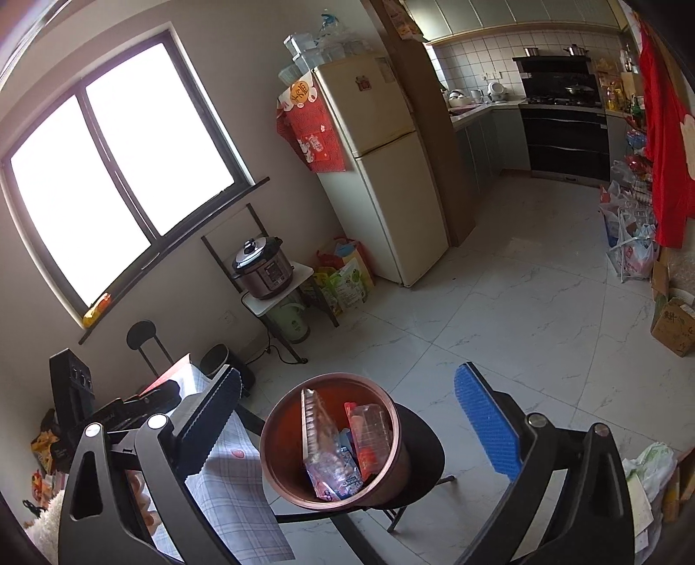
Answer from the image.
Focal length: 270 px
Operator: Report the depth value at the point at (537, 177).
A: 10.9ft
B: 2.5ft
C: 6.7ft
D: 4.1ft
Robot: C: 6.7ft
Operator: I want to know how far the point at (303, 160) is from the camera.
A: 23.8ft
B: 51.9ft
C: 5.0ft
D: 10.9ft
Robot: C: 5.0ft
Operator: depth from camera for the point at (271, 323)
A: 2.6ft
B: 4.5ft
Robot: B: 4.5ft
